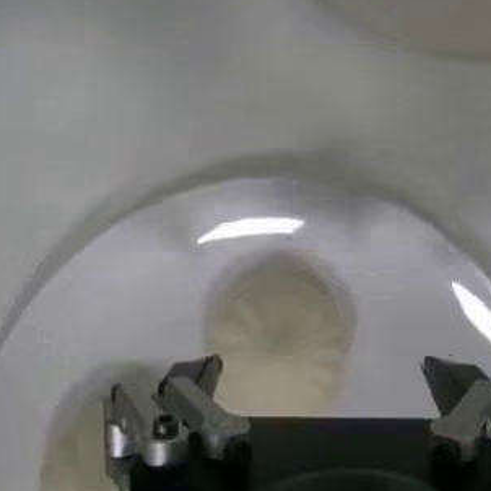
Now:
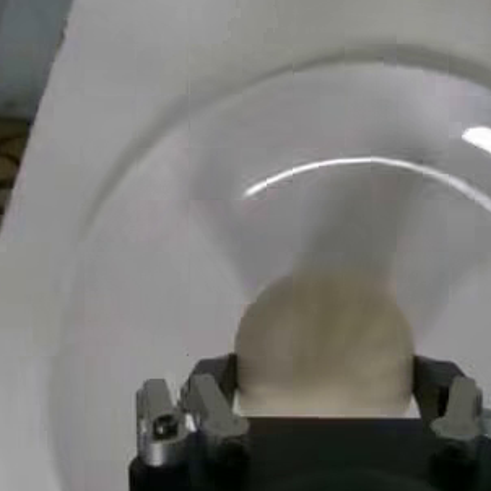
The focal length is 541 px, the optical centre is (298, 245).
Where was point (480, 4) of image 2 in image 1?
[299, 106]
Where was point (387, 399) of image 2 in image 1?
hidden
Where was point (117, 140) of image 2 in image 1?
[0, 302]
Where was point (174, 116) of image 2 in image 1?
[49, 267]
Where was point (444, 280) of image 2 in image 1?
[330, 352]
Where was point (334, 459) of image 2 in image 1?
on the gripper
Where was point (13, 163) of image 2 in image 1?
out of view
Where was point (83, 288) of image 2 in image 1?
out of view
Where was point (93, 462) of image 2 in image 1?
out of view
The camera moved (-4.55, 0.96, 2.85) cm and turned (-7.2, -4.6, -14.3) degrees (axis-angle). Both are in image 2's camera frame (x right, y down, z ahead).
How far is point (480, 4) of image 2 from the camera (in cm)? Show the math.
In image 1: (299, 106)
Lens distortion: small
Corrected for the turn = (299, 106) rotated by (7.2, 4.6, 14.3) degrees = (388, 41)
Disparity in x = 388 − 480 = -92 px
Pixels from centre = 388 − 298 = 90 px
Depth = (focal length × move right − pixels from centre × move ahead) ÷ disparity = (541 × (-4.55) − 90 × 2.85) ÷ (-92) = (-2461.55 − 256.5) ÷ (-92) = -2718.05 ÷ (-92) = 29.5 cm
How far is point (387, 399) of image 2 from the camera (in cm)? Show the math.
In image 1: hidden, so can't triangulate
Depth by eye ≈ 22.1 cm
